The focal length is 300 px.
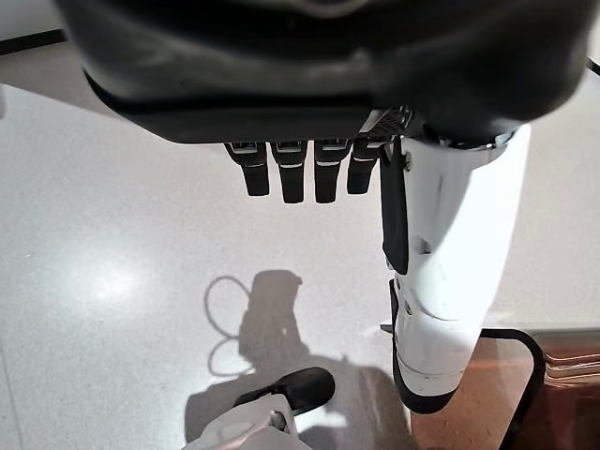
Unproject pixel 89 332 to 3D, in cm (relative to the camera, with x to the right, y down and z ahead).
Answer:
(-40.5, 20.7, 55.8)

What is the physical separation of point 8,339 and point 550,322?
1.120 metres

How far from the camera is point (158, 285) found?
61.2 centimetres

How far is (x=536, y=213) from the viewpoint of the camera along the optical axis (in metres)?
0.861

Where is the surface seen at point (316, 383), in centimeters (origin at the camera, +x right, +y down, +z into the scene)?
(1.3, 29.4, 54.7)

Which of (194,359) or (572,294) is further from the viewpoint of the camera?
(572,294)

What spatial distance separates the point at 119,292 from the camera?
596 mm

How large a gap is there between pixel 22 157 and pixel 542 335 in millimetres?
1006

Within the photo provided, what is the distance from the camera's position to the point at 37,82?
794 millimetres

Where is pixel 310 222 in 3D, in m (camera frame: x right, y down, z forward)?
(0.004, 0.006, 0.733)

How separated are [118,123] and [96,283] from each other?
42.0cm

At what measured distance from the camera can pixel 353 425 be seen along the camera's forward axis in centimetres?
55.4

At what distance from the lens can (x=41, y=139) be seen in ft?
2.367

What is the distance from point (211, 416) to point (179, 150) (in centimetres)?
59.2

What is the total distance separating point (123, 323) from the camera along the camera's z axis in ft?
1.878

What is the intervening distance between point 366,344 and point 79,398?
1.708 feet

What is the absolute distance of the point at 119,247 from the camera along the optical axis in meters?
0.635

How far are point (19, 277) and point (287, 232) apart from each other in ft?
1.738

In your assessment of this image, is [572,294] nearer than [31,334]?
No

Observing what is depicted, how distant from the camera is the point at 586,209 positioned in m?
0.895

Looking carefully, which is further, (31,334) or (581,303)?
(581,303)
